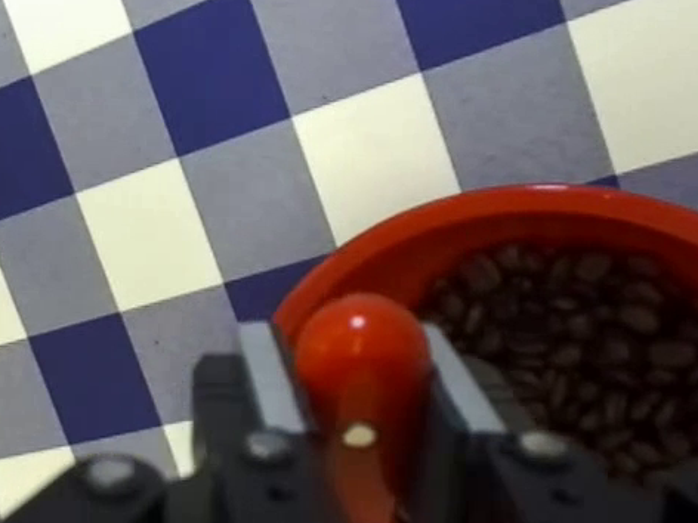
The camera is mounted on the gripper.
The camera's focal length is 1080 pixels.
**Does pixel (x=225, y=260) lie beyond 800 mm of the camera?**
no

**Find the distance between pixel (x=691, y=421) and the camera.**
about 30.8 cm

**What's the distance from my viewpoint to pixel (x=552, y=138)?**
about 31.9 cm

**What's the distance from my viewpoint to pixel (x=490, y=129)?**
about 32.2 cm

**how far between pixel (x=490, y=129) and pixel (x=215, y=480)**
about 21.6 cm

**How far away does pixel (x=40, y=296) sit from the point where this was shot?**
about 37.7 cm

